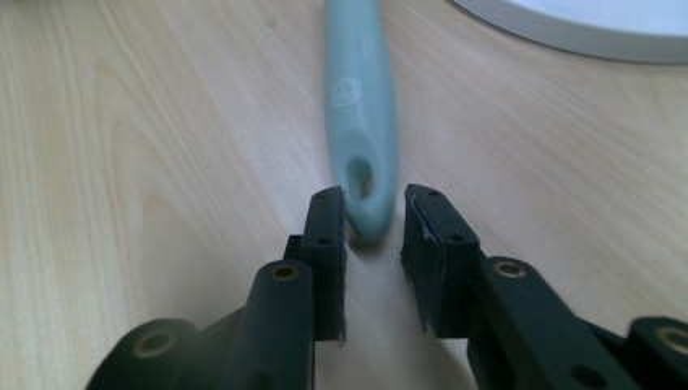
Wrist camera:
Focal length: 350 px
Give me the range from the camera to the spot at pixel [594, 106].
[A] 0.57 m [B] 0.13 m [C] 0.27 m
[B]

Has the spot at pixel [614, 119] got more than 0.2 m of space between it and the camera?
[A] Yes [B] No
[B]

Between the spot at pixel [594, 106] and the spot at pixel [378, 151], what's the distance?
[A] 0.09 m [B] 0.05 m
[A]

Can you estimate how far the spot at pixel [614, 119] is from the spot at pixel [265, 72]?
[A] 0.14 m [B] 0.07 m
[A]

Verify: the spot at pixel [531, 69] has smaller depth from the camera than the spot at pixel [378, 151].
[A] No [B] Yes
[A]

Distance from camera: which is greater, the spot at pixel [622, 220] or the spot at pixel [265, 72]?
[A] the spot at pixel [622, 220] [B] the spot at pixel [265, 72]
[B]

